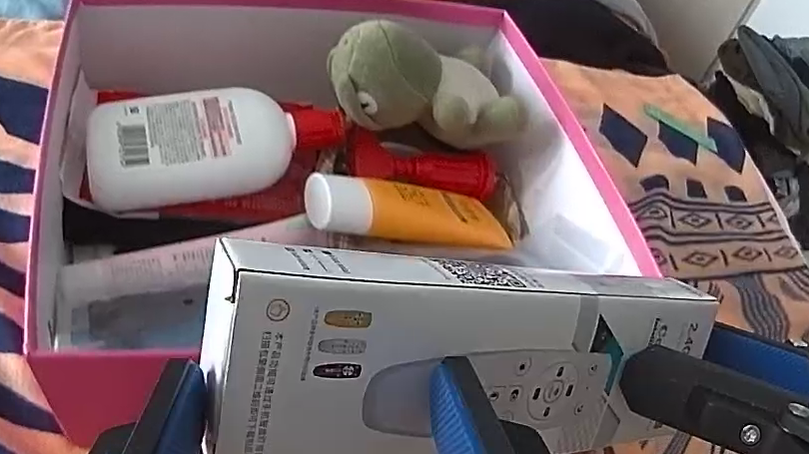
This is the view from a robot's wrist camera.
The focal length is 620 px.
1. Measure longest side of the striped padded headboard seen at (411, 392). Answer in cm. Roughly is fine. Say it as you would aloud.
Not found
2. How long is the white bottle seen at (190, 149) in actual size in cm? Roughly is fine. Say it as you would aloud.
Fifteen centimetres
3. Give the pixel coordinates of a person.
No person in this image
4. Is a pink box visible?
Yes
